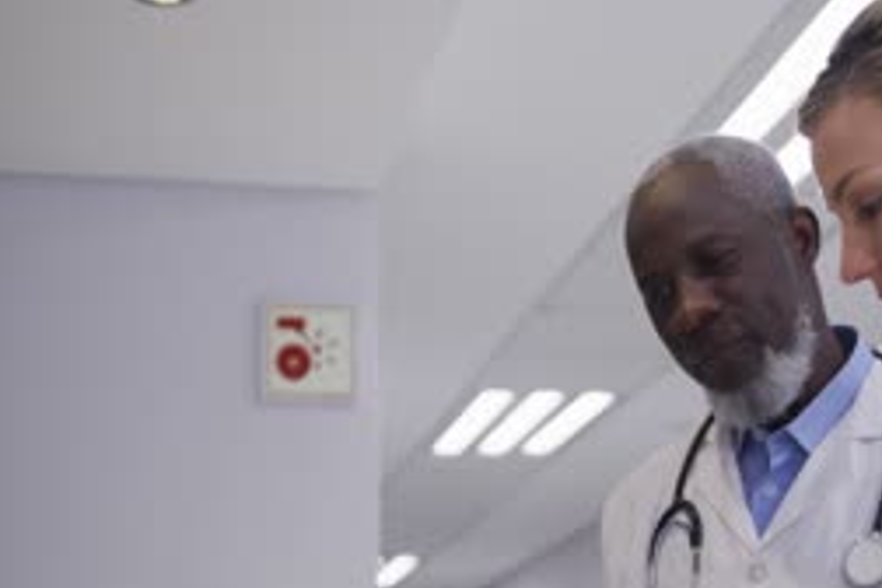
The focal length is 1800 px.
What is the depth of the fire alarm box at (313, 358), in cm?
358.6
